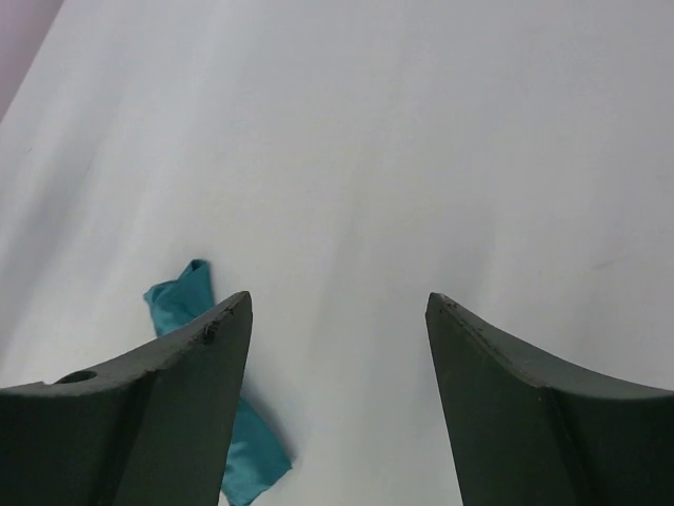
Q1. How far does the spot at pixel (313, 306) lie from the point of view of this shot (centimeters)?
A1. 37.1

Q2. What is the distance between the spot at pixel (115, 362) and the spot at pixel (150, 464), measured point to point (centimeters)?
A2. 2.5

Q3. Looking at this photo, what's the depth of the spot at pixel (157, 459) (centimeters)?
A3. 7.7

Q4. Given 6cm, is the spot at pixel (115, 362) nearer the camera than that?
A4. No

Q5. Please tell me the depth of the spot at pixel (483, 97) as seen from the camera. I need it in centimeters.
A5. 37.3

